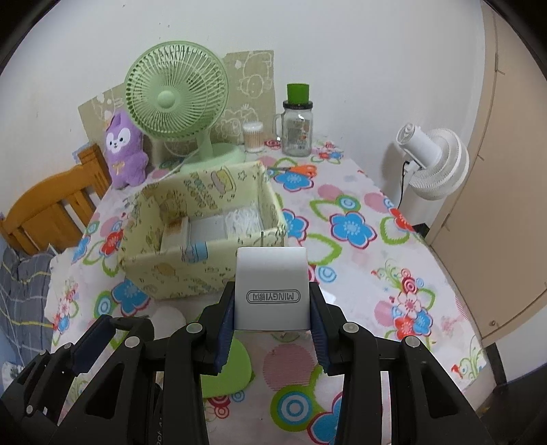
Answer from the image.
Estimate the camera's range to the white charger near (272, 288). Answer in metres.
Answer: Roughly 0.104 metres.
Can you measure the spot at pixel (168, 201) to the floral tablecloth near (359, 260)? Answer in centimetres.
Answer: Roughly 31.4 centimetres.
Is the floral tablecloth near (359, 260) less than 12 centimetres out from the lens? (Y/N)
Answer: N.
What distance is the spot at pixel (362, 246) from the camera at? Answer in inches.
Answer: Roughly 12.3 inches.
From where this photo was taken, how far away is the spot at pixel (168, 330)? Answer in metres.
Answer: Roughly 0.219 metres.
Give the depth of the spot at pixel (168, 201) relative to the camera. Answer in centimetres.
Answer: Roughly 31.3 centimetres.
